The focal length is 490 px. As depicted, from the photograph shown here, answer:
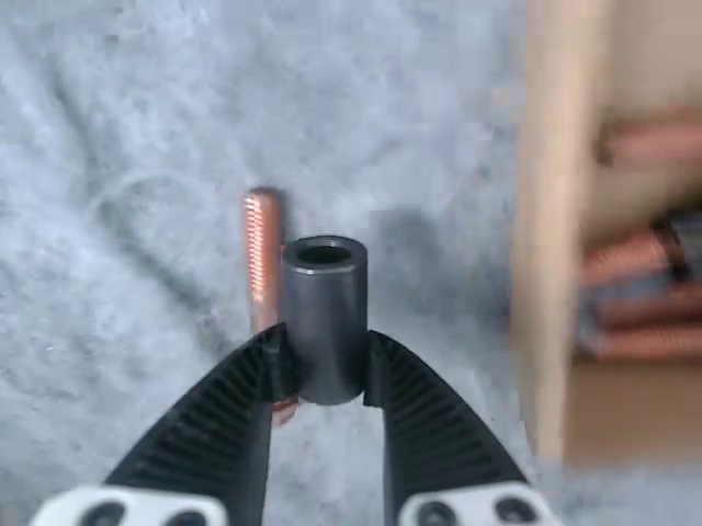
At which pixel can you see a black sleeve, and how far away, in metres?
(324, 306), 0.104 metres

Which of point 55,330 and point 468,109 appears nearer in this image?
point 468,109

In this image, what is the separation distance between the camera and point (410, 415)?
9.5 centimetres

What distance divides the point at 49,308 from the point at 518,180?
14.6 centimetres

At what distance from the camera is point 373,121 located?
126 millimetres

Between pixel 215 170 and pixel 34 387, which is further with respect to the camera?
pixel 34 387

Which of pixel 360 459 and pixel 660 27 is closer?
pixel 660 27

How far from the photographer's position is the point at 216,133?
5.08 inches

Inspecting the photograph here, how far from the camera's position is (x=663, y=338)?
5.52 inches

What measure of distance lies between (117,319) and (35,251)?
0.031 m

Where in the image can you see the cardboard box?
(548, 218)

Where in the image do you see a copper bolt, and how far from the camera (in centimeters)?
[261,254], 14.1 centimeters

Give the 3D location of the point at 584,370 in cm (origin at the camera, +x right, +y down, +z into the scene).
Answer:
(6.6, 3.2, 14.7)

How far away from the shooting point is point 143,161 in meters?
0.133

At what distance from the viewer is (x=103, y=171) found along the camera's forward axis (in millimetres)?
135

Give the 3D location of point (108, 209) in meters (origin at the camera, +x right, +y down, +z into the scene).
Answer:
(-0.071, -0.015, 0.140)

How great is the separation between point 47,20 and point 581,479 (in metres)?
0.219

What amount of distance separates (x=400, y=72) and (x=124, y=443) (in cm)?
16.0

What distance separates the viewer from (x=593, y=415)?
5.32 inches

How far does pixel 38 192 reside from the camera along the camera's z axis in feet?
0.453
